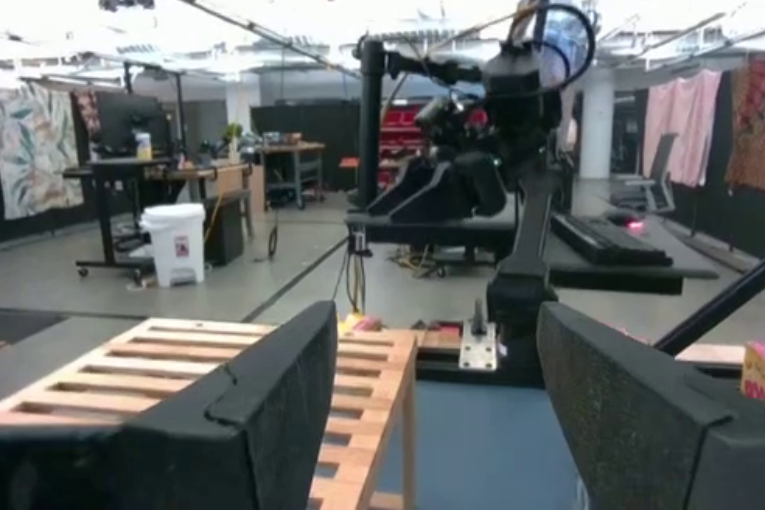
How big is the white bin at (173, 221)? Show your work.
Physical size ≈ 61.6 cm
Opposite edges: (172, 206), (172, 285)
Size in pixels = 285 - 206 = 79 px
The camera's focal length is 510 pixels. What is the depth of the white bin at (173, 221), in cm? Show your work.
Distance from the camera = focal length × physical size / size in pixels = 510 × 61.6 / 79 = 397.7 cm
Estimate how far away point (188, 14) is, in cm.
498.5
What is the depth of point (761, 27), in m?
4.45
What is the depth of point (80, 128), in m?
5.64
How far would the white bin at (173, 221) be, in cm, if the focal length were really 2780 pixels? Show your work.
Distance from the camera = focal length × physical size / size in pixels = 2780 × 61.6 / 79 = 2167.7 cm
